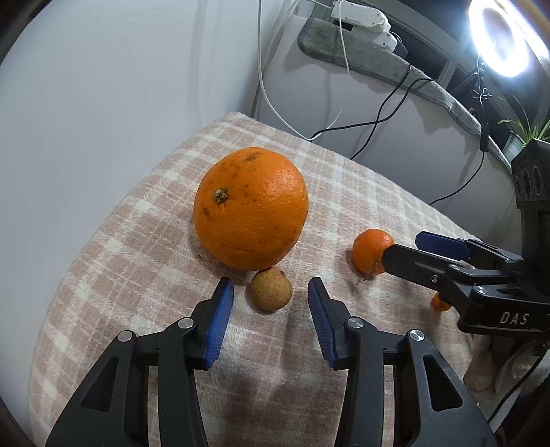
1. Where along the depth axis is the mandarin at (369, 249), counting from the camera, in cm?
About 14.6 centimeters.
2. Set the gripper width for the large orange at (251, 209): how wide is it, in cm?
About 6.1 centimeters.
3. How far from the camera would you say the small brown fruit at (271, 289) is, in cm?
About 11.1 centimeters.
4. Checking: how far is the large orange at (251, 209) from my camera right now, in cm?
About 9.8 centimeters.
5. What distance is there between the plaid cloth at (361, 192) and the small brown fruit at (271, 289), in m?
About 0.178 meters.
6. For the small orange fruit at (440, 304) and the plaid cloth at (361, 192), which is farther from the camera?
The plaid cloth.
